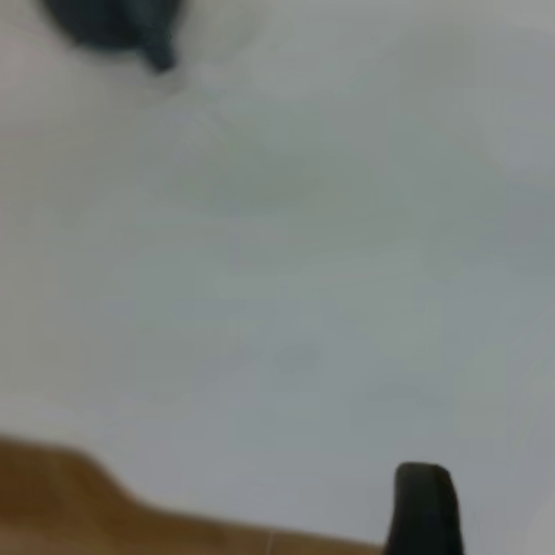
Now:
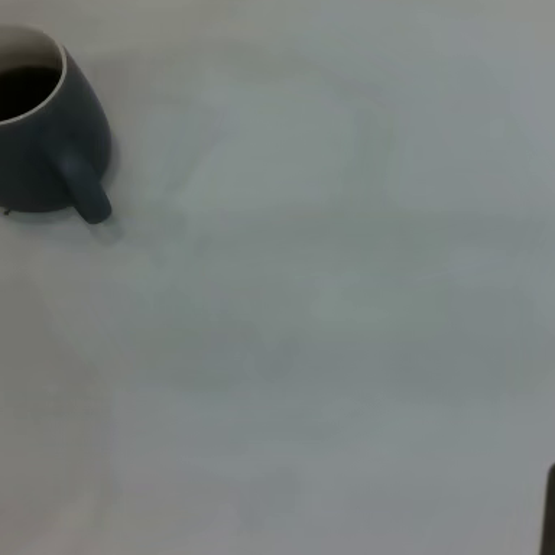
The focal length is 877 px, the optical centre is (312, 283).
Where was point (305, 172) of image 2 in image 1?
[376, 42]
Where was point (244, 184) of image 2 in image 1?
[313, 46]
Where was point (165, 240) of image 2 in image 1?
[228, 95]
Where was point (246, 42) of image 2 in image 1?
out of view
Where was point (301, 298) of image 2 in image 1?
[354, 172]
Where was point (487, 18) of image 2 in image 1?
out of view
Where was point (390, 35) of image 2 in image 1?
out of view
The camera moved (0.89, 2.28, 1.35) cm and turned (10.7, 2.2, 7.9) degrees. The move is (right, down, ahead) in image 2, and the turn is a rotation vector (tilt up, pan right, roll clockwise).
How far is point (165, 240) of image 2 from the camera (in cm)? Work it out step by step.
Match in image 1: (228, 95)
Lens distortion: small
Without the rotation = (228, 95) rotated by (-10.7, -2.2, -7.9) degrees = (182, 276)
Shift in y = 276 − 240 = 36 px
Pixels from centre = 276 − 283 = -7 px
Depth = (focal length × move down − pixels from centre × move ahead) ÷ shift = (877 × 2.28 − (-7) × 1.35) ÷ 36 = (1999.56 − (-9.45)) ÷ 36 = 2009.01 ÷ 36 = 55.8 cm
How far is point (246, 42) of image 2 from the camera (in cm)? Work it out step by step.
Match in image 1: out of view, so can't triangulate
Estimated depth ≈ 64.1 cm
